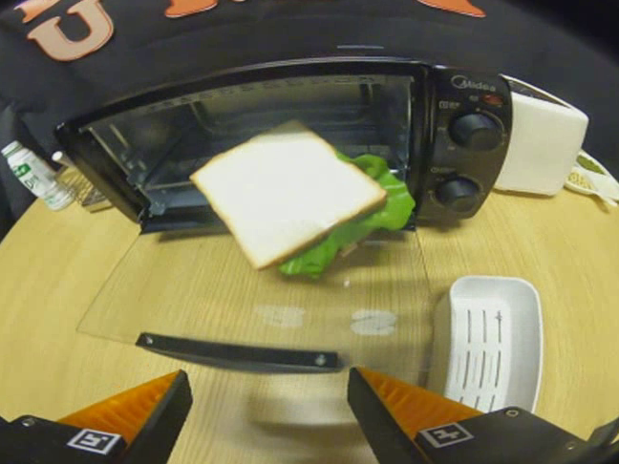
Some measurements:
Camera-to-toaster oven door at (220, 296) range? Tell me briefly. Approximately 272 mm.
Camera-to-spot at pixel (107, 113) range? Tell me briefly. Approximately 191 mm.
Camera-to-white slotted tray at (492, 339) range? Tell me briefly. Approximately 194 mm.
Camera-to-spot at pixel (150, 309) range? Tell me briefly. Approximately 274 mm.
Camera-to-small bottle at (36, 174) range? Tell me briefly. Approximately 402 mm.
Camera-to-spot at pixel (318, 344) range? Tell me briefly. Approximately 226 mm.
